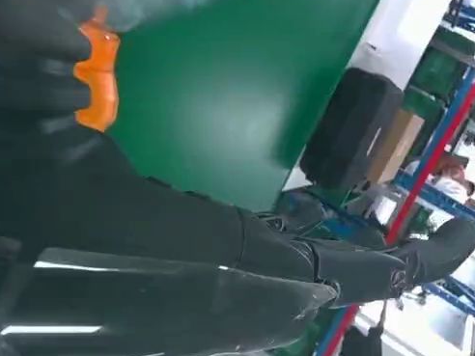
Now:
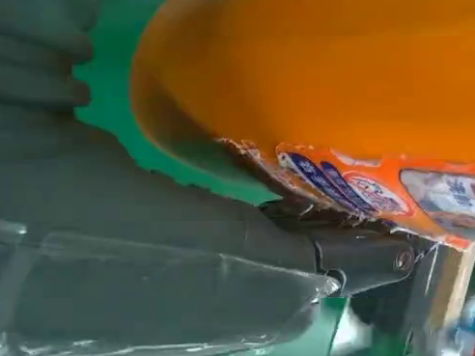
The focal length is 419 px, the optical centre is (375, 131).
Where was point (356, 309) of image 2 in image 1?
[306, 164]
